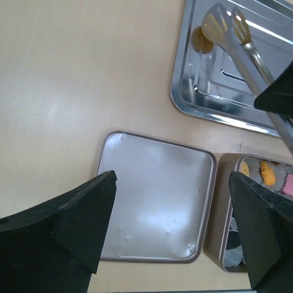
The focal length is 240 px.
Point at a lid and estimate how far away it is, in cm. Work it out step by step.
Position in the image: (150, 195)
Opposite edges: (143, 262), (161, 140)
Size in pixels = sqrt((161 - 143)**2 + (262 - 140)**2) = 123 px
Real size ~ 18.7 cm
Distance = focal length * real size / size in pixels = 240 * 18.7 / 123 = 36.5 cm
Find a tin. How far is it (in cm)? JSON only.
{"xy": [219, 208], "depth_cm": 37.7}
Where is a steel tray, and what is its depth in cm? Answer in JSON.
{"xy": [229, 98], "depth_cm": 41.4}
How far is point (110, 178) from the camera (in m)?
0.14
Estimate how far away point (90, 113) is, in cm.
32.7
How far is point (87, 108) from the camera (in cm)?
32.6
